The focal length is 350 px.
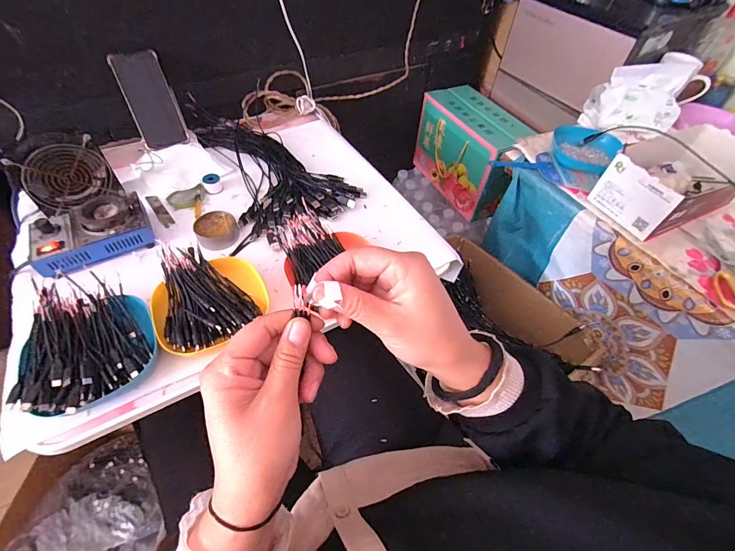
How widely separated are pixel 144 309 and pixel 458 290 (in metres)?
0.60

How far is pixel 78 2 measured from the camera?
580mm

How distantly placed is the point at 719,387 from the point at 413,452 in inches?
20.29

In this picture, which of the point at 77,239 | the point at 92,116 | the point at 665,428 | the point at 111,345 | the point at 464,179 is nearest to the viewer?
the point at 665,428

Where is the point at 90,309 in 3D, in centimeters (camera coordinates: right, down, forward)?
(-34.7, 4.3, 44.2)

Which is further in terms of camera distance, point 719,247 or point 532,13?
point 532,13

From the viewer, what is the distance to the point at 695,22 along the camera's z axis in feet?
2.41

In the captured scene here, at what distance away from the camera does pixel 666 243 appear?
57.3 cm

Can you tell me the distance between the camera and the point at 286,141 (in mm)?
739

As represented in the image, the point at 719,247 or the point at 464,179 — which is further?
the point at 464,179

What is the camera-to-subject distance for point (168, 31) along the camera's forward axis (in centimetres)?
66.5

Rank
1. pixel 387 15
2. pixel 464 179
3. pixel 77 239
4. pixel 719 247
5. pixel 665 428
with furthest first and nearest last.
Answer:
pixel 464 179, pixel 387 15, pixel 719 247, pixel 77 239, pixel 665 428

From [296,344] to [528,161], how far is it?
64.8cm

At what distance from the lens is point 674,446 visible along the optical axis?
0.902ft

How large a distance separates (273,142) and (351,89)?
30.1 cm

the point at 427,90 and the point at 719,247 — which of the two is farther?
the point at 427,90

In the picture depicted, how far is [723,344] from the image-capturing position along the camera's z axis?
0.51 meters

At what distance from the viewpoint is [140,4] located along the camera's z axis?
0.63m

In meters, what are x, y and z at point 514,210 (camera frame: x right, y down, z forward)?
(0.316, -0.140, 0.757)

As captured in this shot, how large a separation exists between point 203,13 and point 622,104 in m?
0.84

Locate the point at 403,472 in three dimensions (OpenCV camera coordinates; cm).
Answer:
(3.5, 19.5, 34.8)

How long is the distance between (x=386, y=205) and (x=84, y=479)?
0.76 m

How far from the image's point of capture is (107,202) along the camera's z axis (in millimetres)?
529
